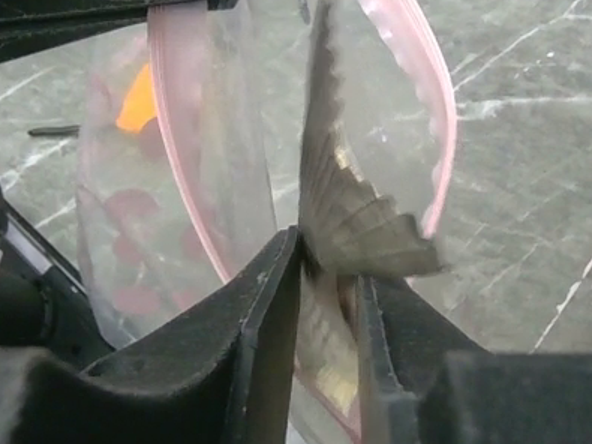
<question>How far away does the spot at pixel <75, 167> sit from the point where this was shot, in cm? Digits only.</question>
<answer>50.7</answer>
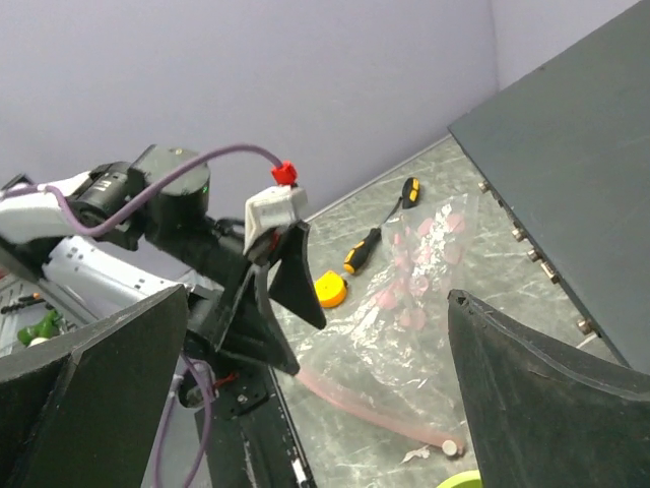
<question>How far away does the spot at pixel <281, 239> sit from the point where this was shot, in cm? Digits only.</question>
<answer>46.1</answer>
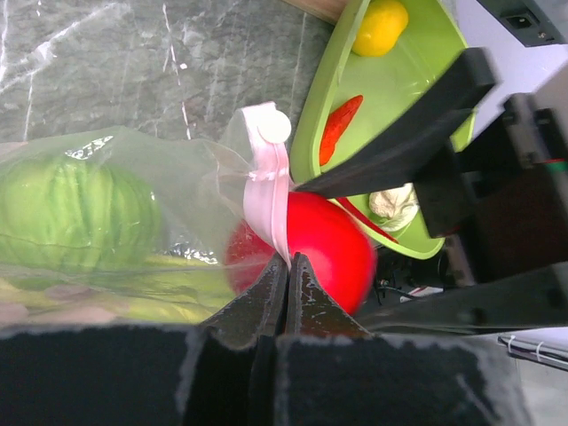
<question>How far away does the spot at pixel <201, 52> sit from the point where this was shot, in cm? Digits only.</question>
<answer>41.8</answer>
